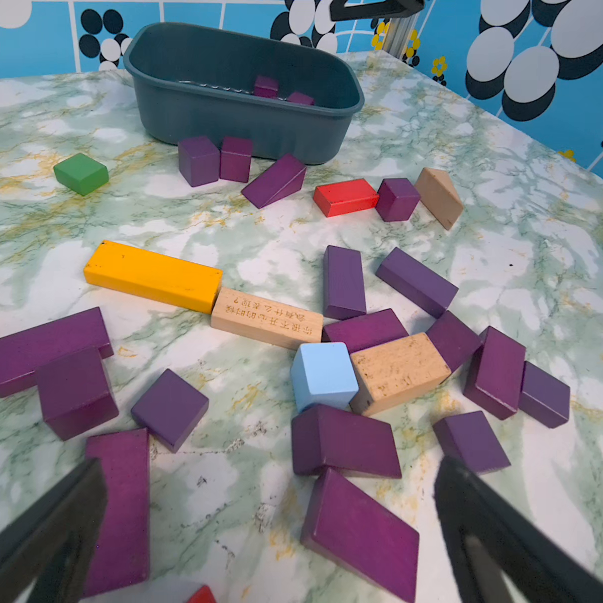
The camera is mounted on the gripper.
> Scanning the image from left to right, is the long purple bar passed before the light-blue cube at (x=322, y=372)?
yes
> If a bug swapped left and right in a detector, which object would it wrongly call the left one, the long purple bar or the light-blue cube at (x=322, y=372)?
the light-blue cube
